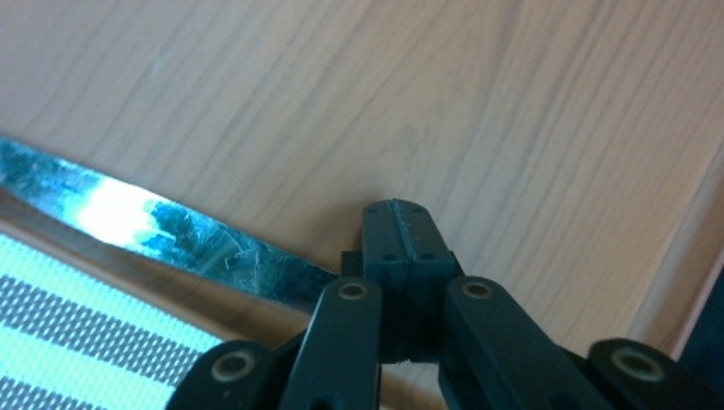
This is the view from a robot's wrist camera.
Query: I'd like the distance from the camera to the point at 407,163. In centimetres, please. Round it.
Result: 12 centimetres
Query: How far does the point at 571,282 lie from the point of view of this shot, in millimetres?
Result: 131 millimetres
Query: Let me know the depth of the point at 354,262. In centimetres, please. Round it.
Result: 9 centimetres
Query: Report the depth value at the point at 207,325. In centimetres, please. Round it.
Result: 10 centimetres
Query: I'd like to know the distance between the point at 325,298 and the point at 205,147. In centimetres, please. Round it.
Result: 6 centimetres
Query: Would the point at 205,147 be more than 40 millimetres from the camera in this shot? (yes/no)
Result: yes
